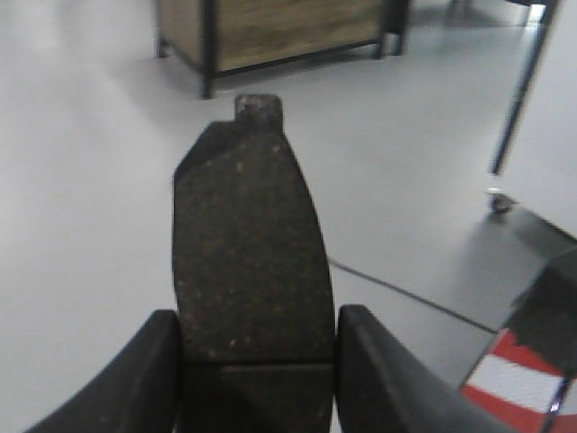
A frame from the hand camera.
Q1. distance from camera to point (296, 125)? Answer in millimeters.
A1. Depth: 2360 millimeters.

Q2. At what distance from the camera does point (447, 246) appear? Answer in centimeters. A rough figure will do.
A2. 174 centimeters from the camera.

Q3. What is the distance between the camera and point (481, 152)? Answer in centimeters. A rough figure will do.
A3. Roughly 222 centimeters from the viewpoint.

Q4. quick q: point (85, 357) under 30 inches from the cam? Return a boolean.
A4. false

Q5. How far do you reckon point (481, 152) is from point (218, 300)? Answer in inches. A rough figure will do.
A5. My estimate is 90 inches.

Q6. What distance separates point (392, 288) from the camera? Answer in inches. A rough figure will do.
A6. Its depth is about 62 inches.

